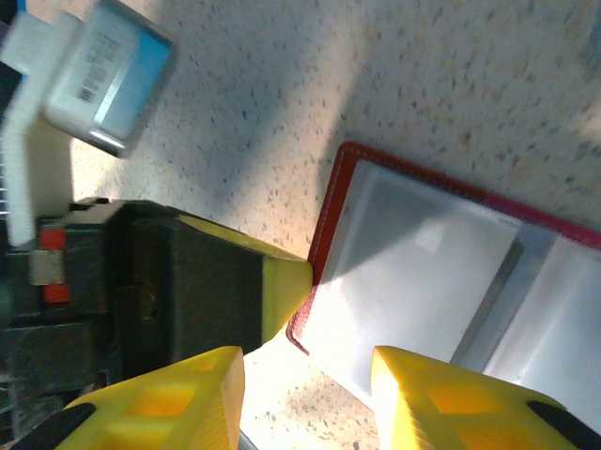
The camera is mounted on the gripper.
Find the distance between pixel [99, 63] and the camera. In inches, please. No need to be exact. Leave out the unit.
4
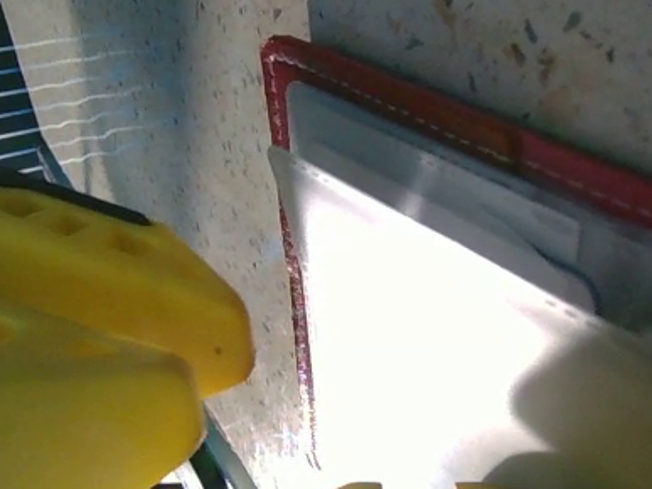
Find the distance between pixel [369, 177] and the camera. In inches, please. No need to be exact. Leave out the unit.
4
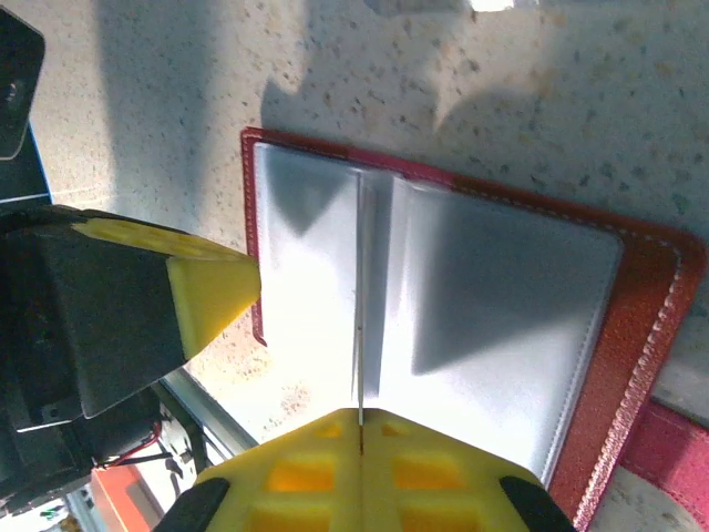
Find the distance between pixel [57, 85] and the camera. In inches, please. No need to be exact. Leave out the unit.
14
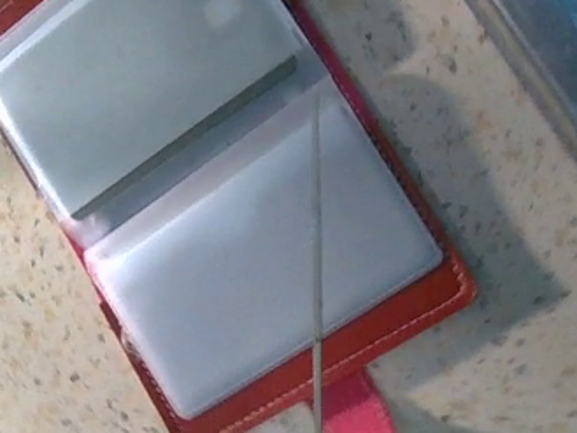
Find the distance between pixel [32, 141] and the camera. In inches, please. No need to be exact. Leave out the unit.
9
